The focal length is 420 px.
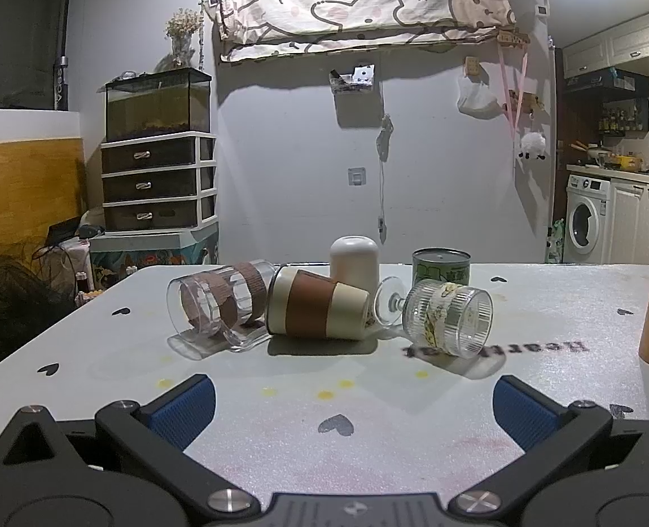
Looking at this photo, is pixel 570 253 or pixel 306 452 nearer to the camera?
pixel 306 452

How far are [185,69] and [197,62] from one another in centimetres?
18.3

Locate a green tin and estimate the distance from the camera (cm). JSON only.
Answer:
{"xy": [441, 266], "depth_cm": 46.3}

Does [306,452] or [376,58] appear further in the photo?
[376,58]

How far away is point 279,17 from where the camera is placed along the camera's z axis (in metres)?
1.131

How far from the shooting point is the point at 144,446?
75mm

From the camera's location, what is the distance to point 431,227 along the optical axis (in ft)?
4.247

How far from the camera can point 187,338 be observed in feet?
1.522

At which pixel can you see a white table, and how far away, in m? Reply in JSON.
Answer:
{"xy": [73, 376], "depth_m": 0.373}

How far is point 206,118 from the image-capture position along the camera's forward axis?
1.222 m

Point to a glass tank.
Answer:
(157, 105)

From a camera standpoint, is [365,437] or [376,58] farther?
[376,58]

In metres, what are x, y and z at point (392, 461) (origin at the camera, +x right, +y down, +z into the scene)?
(0.045, 0.135, 0.263)

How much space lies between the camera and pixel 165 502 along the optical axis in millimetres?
56

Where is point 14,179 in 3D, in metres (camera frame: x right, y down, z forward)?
(-0.913, -0.255, 0.974)

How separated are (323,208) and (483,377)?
39.51 inches

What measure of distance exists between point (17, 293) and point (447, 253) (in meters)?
0.900

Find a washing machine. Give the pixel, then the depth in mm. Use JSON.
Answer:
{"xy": [586, 227], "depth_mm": 2612}

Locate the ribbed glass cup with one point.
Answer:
(446, 318)

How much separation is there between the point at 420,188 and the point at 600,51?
2.294 metres

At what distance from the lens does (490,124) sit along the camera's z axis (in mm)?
1189

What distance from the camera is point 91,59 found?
1.235 meters
